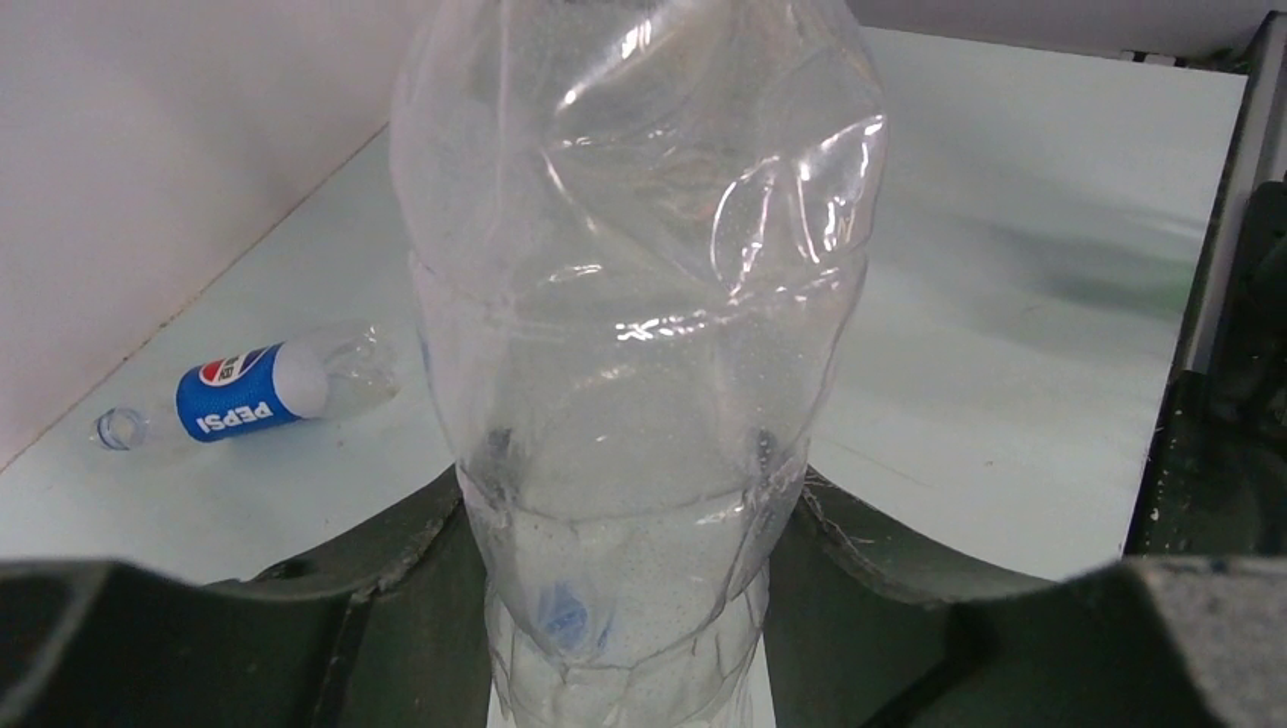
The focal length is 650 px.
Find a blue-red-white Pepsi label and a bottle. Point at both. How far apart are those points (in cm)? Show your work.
Blue-red-white Pepsi label: pixel (229, 405), depth: about 43.8 cm
Bottle: pixel (314, 378), depth: about 44.8 cm
Offset in the image plane: about 5.6 cm
Depth offset = 44.8 - 43.8 = 1.0 cm
Total distance = sqrt(offset in the image plane^2 + depth offset^2) = sqrt(5.6^2 + 1.0^2) = 5.7 cm
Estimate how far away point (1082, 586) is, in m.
0.04
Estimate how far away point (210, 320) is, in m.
0.56
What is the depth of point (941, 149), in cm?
51.9
